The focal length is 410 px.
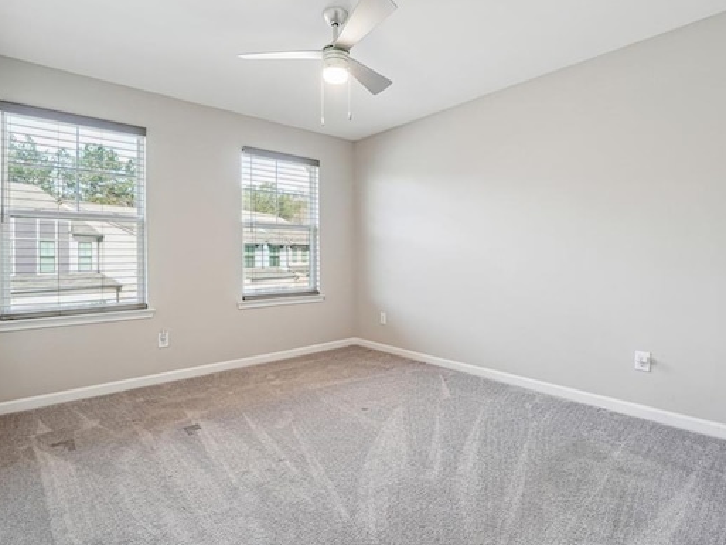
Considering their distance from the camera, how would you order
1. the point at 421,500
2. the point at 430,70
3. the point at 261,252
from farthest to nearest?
the point at 261,252, the point at 430,70, the point at 421,500

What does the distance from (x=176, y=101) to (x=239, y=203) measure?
100cm

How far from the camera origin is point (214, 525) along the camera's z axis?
1670mm

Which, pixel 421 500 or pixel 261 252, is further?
pixel 261 252

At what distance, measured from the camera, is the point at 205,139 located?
3.67 metres

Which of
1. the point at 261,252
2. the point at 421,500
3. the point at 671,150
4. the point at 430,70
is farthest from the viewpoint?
the point at 261,252

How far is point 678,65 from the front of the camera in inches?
95.1

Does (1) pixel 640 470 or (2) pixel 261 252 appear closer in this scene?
(1) pixel 640 470

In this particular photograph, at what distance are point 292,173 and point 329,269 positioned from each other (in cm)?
112

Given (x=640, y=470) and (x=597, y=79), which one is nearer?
(x=640, y=470)

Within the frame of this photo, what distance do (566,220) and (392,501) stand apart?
90.2 inches

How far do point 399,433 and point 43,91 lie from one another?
134 inches

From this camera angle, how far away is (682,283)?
8.06 feet

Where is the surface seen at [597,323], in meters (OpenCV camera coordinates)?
(1.66, 0.36, 2.84)

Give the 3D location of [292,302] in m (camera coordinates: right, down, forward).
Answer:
(-0.74, 0.31, 4.29)

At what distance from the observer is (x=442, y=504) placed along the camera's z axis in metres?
1.78

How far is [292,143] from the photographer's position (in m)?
4.26

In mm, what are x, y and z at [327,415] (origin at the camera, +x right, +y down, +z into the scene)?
(-237, 964, 2773)

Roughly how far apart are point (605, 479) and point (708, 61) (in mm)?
2408

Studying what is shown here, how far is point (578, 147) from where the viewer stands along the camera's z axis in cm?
289

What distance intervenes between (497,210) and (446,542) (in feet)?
8.39

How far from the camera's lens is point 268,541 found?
1576mm

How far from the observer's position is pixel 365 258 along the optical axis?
4701 mm
